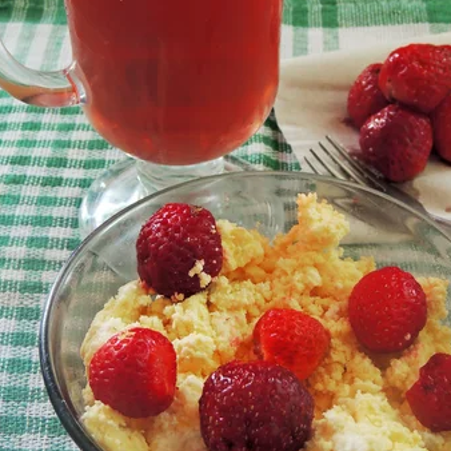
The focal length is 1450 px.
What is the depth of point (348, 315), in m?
0.390
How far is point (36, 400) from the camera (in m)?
0.412
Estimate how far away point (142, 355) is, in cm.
36.1
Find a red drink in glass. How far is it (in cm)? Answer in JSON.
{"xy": [175, 2], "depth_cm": 40.7}
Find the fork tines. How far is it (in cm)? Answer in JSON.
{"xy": [340, 164], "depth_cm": 49.0}
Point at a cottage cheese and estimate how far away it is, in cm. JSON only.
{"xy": [340, 384], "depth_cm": 37.5}
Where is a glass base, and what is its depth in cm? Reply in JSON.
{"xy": [142, 186], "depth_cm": 49.1}
